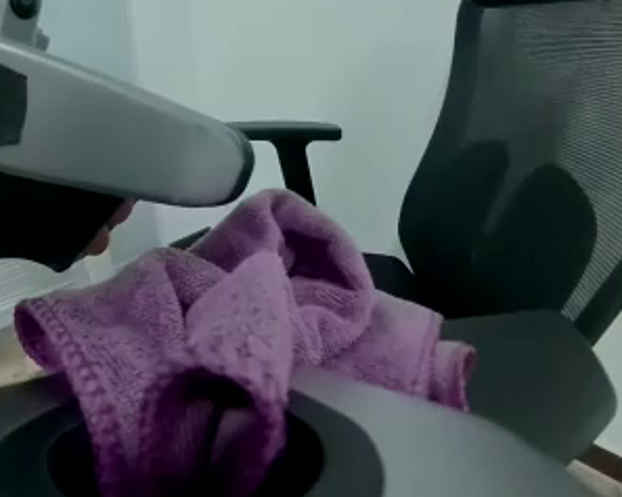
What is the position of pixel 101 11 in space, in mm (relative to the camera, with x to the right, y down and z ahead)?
(-792, -978, 870)

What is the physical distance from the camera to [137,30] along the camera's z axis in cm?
102.1

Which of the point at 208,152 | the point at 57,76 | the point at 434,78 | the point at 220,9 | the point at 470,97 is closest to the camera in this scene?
the point at 57,76

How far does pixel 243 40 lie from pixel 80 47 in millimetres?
686

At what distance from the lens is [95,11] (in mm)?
851

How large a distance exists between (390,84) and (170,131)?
948 mm

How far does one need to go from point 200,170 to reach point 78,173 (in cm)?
2.9

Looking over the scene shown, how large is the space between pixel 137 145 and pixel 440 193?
50.3 cm

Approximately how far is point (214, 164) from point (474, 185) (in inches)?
17.66

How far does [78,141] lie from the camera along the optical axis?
0.170 ft

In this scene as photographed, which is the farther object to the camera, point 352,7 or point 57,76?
point 352,7

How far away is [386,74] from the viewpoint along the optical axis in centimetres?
85.5

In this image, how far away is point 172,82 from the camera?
4.098 ft

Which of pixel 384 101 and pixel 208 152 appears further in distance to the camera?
pixel 384 101

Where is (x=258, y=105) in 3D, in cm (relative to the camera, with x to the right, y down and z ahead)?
(-18.3, -55.8, 115.7)

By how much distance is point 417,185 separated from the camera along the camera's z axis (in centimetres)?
55.2

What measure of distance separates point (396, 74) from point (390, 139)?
0.185 meters

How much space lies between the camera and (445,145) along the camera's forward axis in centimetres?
49.3

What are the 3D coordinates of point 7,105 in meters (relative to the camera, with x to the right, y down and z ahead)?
(-0.060, -0.028, 0.040)

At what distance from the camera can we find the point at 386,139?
0.936 meters

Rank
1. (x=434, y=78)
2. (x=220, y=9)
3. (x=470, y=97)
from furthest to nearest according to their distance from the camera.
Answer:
1. (x=220, y=9)
2. (x=434, y=78)
3. (x=470, y=97)

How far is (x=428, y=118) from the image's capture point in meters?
0.842
